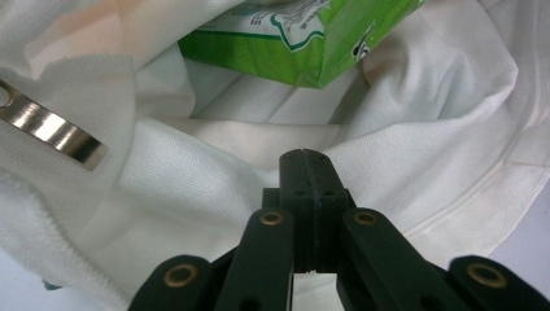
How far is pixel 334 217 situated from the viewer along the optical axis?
75 mm

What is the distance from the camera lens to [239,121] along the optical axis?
165 mm

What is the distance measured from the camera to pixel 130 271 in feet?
0.36

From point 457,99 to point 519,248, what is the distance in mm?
100

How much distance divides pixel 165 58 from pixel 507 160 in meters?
0.23

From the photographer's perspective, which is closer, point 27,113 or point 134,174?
point 27,113

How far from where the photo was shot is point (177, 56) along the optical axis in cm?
13.0

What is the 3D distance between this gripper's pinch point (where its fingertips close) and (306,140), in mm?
53

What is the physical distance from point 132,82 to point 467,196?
0.20 meters

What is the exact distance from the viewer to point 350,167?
133 mm

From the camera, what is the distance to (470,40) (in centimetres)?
18.4

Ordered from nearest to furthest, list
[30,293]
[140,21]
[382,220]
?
[382,220], [140,21], [30,293]

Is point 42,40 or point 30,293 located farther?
point 30,293

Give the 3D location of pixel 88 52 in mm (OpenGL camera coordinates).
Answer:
(-58, 32, -87)

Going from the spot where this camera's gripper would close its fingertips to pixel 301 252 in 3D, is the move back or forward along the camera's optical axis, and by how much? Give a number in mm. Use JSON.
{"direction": "back", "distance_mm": 35}

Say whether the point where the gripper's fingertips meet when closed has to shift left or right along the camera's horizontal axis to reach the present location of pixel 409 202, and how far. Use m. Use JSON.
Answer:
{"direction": "right", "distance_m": 0.071}

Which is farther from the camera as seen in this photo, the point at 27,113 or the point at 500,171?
the point at 500,171

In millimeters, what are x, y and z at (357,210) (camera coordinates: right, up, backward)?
(21, -14, -74)

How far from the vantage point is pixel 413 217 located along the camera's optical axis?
168 mm

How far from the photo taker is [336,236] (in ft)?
0.25

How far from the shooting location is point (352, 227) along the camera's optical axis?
66mm

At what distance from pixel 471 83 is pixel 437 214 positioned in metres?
0.08

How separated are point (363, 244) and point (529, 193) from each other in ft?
0.64

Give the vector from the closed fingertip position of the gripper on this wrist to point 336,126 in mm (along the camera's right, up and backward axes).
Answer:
(28, 25, -58)

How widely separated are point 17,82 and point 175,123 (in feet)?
0.25

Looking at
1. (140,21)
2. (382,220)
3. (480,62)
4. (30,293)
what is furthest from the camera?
(480,62)

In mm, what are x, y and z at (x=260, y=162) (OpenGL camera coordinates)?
(-8, -4, -151)
